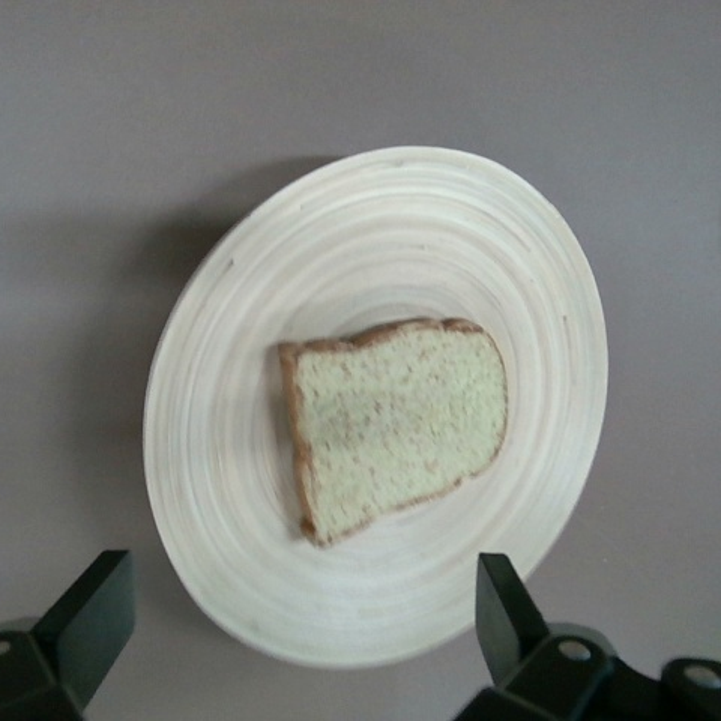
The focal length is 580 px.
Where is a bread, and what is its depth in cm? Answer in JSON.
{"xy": [394, 406], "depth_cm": 33.9}
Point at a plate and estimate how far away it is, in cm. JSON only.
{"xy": [391, 233], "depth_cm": 32.3}
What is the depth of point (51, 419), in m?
0.286
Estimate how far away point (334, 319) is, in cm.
32.8
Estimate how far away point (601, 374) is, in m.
0.397
